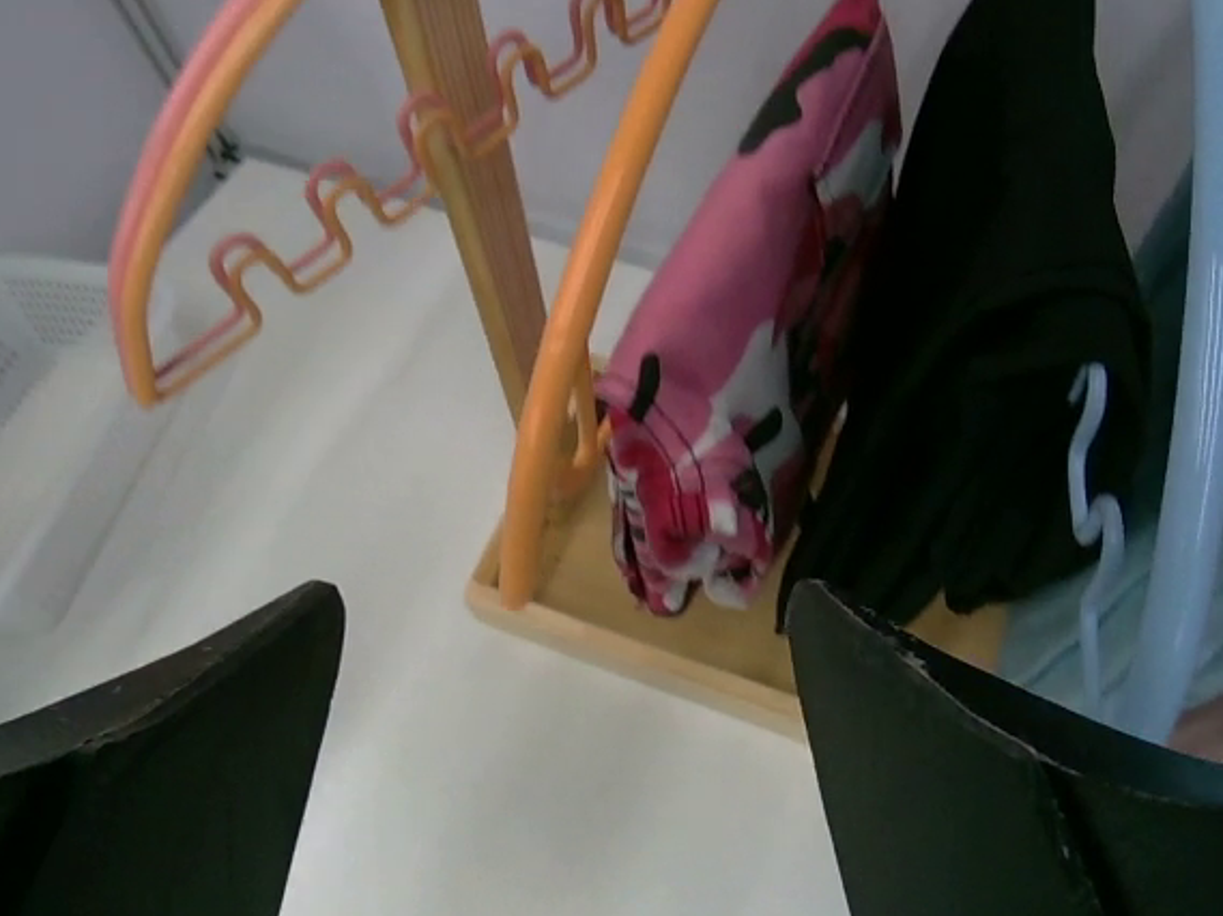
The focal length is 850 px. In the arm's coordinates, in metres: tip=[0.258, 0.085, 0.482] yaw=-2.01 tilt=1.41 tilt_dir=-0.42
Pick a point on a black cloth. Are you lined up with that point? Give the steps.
Black cloth: at (1002, 289)
Where the gripper would land if lowered vertically: (642, 879)
Error right in the image ≈ 0.132 m
Error up in the image ≈ 0.131 m
Image right, in the arm's axes = (cos(yaw), sin(yaw)) = (cos(-2.01), sin(-2.01)) = (-0.425, -0.905)
Image up, in the arm's axes = (-sin(yaw), cos(yaw)) = (0.905, -0.425)
Move = error right × image right + error up × image up = 0.132 × (-0.425, -0.905) + 0.131 × (0.905, -0.425) = (0.062, -0.175) m
New position = tip + move = (0.258, 0.085) + (0.062, -0.175) = (0.320, -0.090) m
Length of the move = √(0.062² + (-0.175)²) = 0.186 m
Lined up (within 0.02 m)? 0.186 ≥ 0.02, so no
